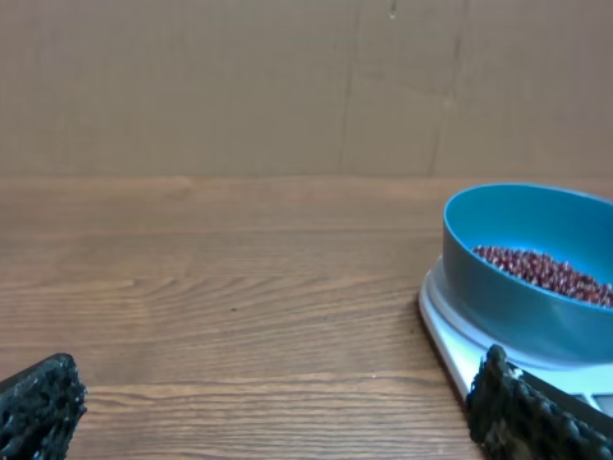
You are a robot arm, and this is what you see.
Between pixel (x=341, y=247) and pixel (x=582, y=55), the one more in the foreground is pixel (x=341, y=247).
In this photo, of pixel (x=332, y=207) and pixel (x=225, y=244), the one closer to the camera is pixel (x=225, y=244).
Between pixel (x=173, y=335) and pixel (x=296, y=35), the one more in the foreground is pixel (x=173, y=335).
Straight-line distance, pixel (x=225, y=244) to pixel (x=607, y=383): 34.1cm.
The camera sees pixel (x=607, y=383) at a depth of 28.4cm.
